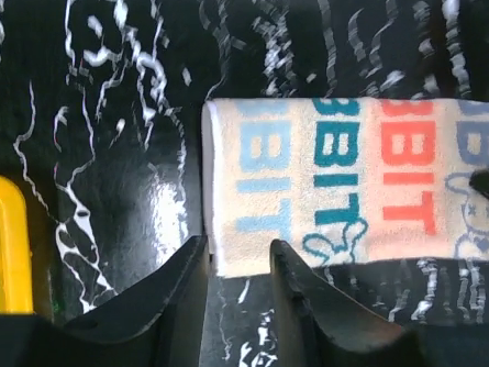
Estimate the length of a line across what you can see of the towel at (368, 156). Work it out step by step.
True span ≈ 12.9 cm
Edges: (367, 98), (372, 261)
Span in the image = √((372 − 367)² + (261 − 98)²) = 163 px
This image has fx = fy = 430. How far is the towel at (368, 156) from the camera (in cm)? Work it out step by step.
Depth = focal length × true span / span in the image = 430 × 12.9 / 163 = 34.0 cm
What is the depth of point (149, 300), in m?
0.088
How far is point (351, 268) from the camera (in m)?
0.366
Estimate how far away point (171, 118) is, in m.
0.308
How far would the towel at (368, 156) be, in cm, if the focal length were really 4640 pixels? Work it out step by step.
Depth = focal length × true span / span in the image = 4640 × 12.9 / 163 = 367.2 cm
